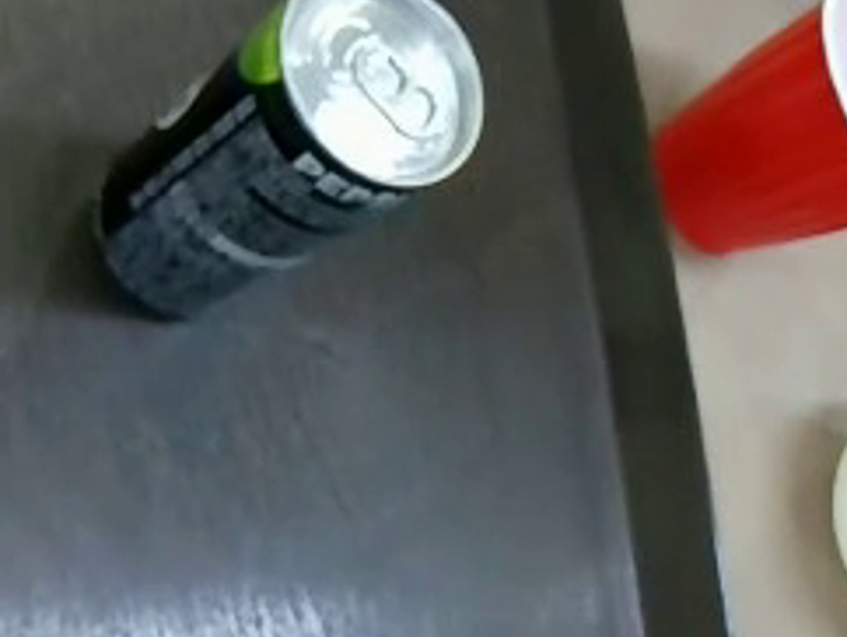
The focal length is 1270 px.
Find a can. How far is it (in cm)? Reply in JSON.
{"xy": [288, 141], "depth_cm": 26.5}
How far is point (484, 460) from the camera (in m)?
0.42
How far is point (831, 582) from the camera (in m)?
0.51
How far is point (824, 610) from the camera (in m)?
0.51
